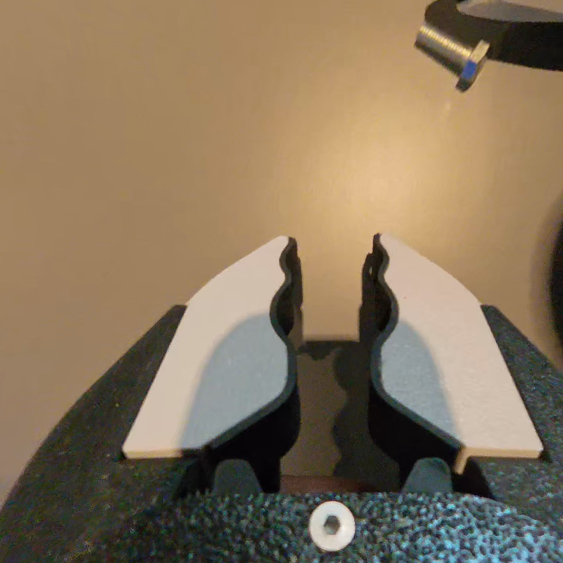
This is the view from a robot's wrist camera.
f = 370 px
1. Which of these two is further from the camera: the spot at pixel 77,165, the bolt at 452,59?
Probably the spot at pixel 77,165.
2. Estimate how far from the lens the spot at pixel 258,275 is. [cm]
About 10.8cm from the camera.
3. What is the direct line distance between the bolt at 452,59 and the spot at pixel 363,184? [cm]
They're about 6.6cm apart.
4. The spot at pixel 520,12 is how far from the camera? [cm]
It's 12.5cm away.
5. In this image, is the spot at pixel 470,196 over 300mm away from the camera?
No
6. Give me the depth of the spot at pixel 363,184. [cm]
It's roughly 15.9cm from the lens.
